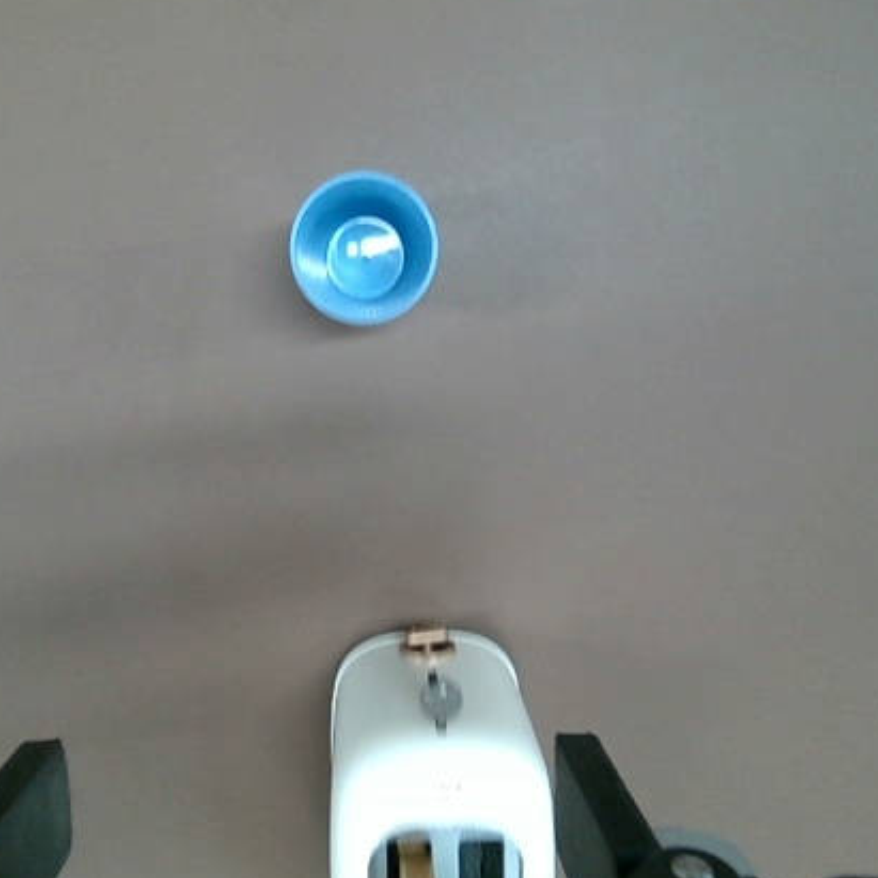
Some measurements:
(1) Report the toaster at (441, 789)'s offset above or below the gripper's aim line in the gripper's frame. (Unit: metres)
Solution: 0.171 down
(2) is the toaster at (441, 789) on the gripper's right side
Answer yes or no.
Solution: Yes
(3) How far does the hand have to reach forward to get level with the toaster at (441, 789)? (Unit: metres) Leave out the unit.
Solution: 0.293
